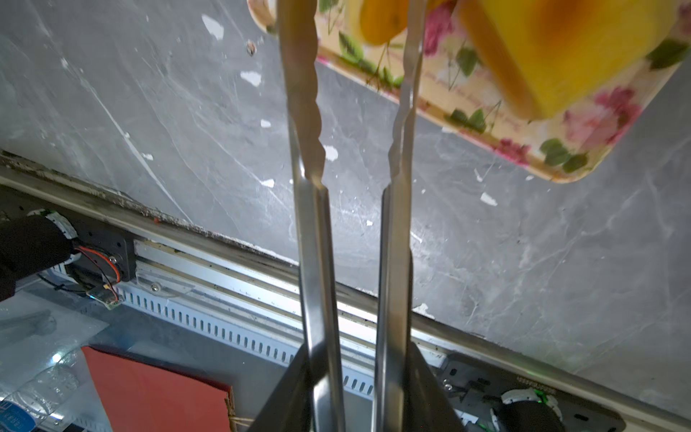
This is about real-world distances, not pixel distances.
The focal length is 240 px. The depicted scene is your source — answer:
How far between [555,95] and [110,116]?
40.8 centimetres

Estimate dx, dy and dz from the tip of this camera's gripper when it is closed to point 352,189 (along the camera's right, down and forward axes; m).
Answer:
(-0.002, -0.077, 0.147)

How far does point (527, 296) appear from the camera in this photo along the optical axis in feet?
0.816

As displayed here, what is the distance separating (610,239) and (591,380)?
168mm

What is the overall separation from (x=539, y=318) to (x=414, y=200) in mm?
179

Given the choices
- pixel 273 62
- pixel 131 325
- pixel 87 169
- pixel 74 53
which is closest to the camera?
pixel 273 62

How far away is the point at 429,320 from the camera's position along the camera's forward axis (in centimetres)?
27.6

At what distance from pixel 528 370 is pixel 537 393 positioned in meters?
0.025

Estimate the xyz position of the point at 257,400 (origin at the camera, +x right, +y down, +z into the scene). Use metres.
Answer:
(-0.144, 0.256, 0.364)

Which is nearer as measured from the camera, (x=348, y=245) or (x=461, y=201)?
(x=461, y=201)

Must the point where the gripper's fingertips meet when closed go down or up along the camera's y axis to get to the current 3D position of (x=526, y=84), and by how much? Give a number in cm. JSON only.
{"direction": "up", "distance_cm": 12.7}

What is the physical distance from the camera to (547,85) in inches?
5.75

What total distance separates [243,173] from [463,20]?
0.756ft

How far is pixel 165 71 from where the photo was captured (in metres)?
0.239

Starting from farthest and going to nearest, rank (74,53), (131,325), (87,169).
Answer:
(131,325) → (87,169) → (74,53)

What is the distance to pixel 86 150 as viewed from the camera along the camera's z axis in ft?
0.938

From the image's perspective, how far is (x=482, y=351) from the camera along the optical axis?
0.274 m

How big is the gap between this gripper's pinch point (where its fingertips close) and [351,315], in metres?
0.199

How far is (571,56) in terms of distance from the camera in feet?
0.455

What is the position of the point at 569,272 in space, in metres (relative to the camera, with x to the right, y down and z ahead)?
(0.208, 0.050, 0.234)

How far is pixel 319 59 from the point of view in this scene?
204 mm

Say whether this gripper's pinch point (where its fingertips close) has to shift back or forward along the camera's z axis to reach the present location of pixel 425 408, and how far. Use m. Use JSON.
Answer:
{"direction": "back", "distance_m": 0.032}

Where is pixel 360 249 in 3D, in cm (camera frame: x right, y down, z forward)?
(0.8, 3.2, 26.1)

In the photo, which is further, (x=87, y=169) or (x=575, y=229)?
(x=87, y=169)

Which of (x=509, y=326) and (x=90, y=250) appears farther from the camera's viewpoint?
(x=90, y=250)

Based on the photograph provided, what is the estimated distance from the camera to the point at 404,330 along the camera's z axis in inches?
2.84
